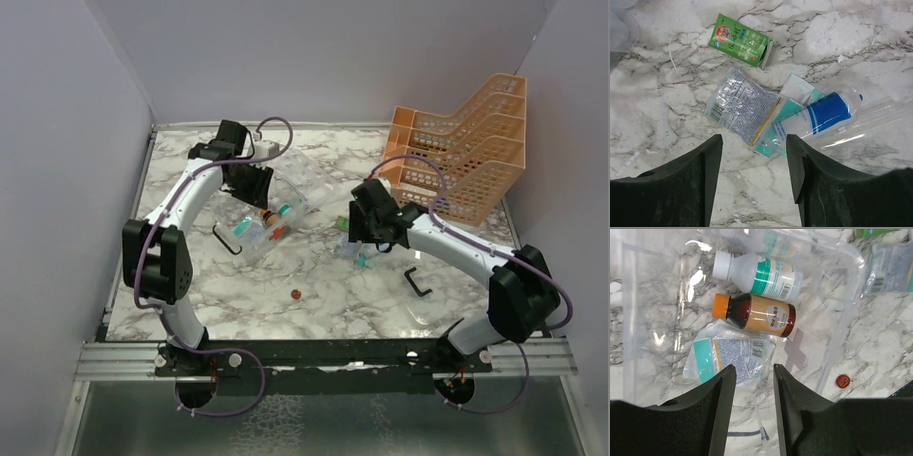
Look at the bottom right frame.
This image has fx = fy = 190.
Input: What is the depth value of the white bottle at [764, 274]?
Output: The depth is 7.8 inches.
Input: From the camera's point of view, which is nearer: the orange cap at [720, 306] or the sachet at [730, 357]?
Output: That's the orange cap.
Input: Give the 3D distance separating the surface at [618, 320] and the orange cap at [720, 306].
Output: Close to 5.2 inches.
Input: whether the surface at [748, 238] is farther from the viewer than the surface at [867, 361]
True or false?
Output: false
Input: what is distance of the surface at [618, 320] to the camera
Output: Approximately 8.9 inches.
